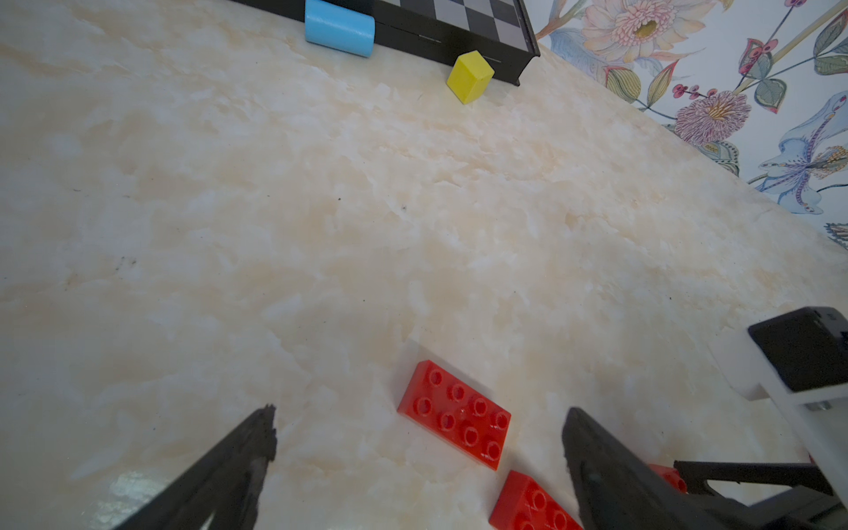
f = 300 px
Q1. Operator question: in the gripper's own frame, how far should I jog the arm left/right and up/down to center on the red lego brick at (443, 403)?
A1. right: 1.4 centimetres, down: 6.3 centimetres

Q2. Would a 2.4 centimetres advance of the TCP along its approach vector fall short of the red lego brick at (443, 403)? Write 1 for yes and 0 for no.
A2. 1

